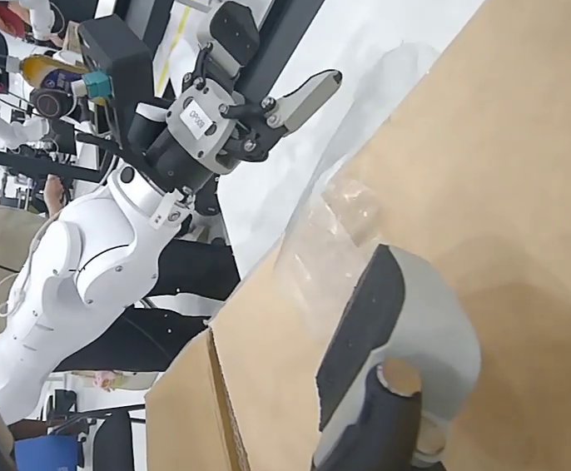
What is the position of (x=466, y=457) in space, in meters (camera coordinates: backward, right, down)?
(-0.121, 0.048, 0.060)

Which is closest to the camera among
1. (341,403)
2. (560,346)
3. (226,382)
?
(341,403)

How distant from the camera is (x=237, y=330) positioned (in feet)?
0.714

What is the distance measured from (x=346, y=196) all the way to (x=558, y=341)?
82mm

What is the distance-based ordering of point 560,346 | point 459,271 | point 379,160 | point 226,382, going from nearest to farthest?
point 560,346
point 459,271
point 379,160
point 226,382

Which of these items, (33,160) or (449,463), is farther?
(33,160)

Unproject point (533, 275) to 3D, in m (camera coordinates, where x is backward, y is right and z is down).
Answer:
(-0.116, 0.061, 0.010)

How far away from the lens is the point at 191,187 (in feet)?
1.078

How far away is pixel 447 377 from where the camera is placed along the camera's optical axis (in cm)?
8.6

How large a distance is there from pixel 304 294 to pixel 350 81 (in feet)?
1.011

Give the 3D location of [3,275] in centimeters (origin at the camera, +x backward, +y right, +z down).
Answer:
(-65.3, -51.4, 8.0)

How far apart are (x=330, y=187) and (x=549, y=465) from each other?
111 millimetres

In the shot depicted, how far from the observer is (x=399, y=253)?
10.2 centimetres

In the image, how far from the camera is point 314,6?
2.773ft

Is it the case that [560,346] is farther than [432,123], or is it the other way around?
[432,123]

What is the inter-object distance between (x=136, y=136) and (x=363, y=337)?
0.257 metres

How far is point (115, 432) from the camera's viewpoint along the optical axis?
1171 mm

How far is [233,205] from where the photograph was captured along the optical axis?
1.863 feet

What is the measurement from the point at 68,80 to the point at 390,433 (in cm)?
78.2

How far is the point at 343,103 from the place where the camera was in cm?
42.7

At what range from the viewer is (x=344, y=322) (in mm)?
99

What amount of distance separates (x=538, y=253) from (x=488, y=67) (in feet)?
0.184
